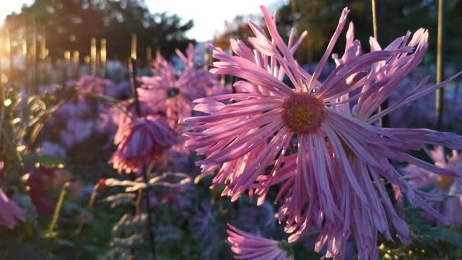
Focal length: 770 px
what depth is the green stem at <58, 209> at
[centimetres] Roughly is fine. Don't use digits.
Eighty centimetres
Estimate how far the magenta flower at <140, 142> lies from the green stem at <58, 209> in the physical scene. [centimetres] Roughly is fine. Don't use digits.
Thirteen centimetres
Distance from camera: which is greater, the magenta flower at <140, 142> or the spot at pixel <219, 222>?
The spot at pixel <219, 222>
